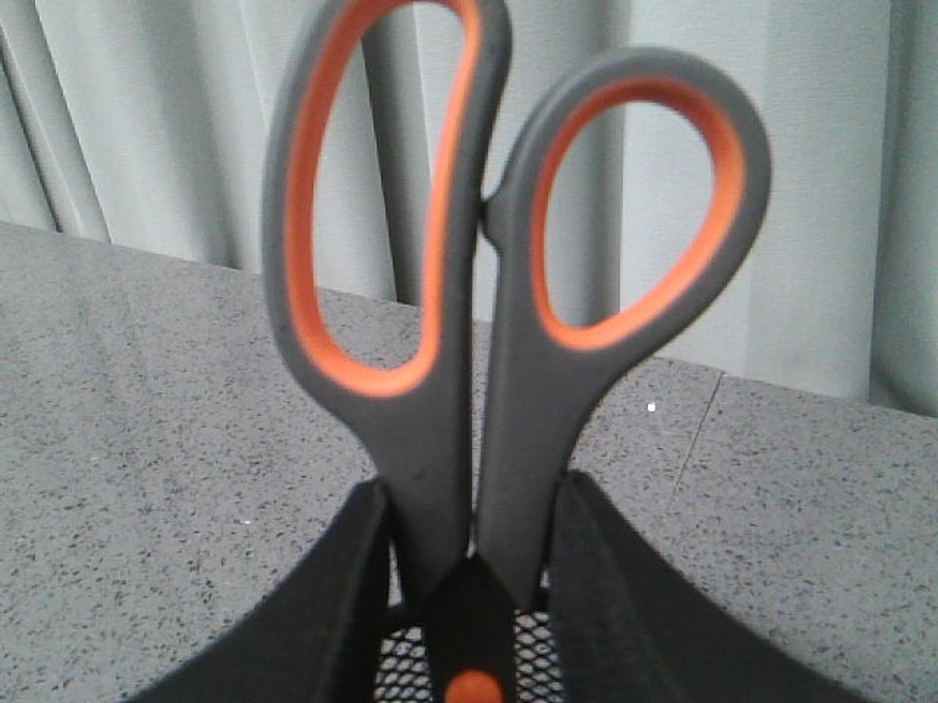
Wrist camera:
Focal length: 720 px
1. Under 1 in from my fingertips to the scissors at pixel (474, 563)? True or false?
true
